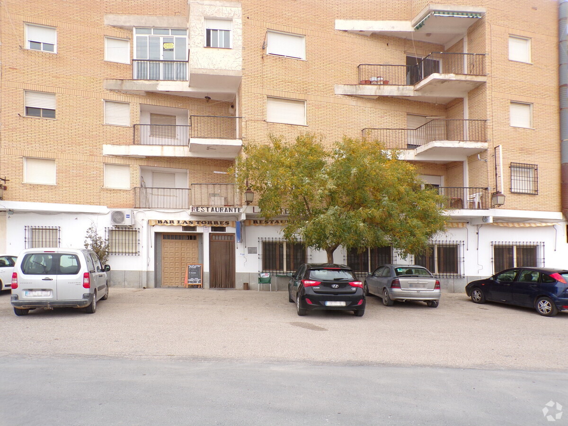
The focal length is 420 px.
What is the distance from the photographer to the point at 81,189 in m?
17.7

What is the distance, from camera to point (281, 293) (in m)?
16.6

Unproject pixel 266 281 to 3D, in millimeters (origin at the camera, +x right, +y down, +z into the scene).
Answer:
(-699, 2787, 17000)

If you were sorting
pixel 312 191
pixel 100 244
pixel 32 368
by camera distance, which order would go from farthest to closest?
pixel 100 244
pixel 312 191
pixel 32 368

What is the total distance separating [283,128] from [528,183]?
11235 mm

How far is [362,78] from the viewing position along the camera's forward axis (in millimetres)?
19312

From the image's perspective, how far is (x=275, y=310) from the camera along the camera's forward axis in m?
12.3

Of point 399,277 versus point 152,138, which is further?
point 152,138

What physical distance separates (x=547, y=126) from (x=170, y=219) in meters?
17.4

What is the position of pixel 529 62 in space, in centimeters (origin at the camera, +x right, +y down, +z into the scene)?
(1123, -688, 1922)

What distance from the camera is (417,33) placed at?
1977 centimetres

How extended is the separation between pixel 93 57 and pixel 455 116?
55.4ft

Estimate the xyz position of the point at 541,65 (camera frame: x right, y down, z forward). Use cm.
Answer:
(1185, -680, 1931)

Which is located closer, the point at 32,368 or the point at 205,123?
the point at 32,368

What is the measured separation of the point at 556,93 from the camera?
1936cm

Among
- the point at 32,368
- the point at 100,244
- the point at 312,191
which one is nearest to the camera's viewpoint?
the point at 32,368

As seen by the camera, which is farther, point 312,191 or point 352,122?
point 352,122

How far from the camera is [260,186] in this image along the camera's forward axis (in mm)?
14109

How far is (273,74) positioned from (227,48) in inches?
86.8

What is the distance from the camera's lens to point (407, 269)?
526 inches

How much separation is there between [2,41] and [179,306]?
1359cm

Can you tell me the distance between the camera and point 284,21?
18328 mm

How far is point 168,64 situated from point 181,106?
6.15ft
